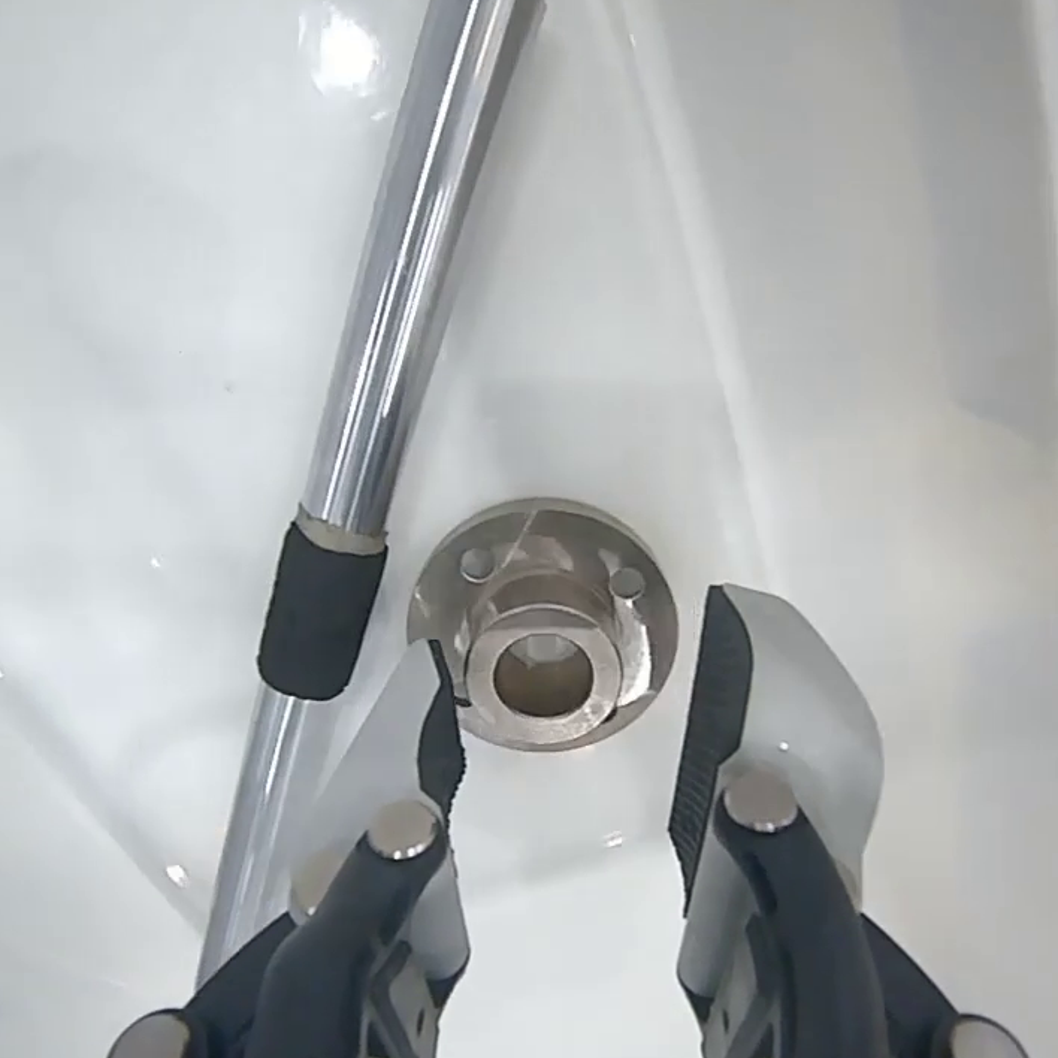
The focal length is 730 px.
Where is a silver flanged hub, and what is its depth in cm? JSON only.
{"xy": [544, 605], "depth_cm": 12.6}
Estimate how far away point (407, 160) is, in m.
0.115
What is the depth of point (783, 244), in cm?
12.9
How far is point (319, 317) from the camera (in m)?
0.131
